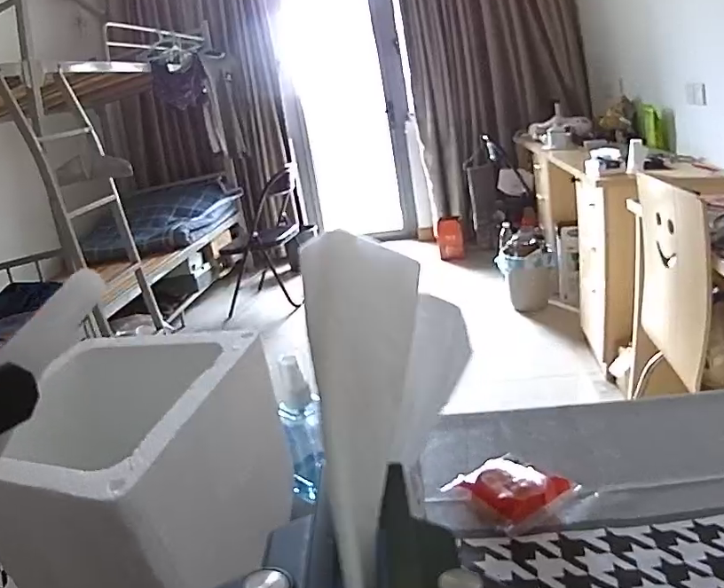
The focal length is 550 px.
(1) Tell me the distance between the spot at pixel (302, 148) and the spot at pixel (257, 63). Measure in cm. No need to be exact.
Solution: about 71 cm
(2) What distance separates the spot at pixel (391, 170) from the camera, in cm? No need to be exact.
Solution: about 392 cm
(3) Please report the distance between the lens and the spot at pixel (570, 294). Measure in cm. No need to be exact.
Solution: about 246 cm
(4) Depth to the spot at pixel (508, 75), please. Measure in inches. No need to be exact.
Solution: about 134 in
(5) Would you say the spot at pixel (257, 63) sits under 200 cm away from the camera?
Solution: nope
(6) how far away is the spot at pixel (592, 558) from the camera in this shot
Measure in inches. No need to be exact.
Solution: about 13 in
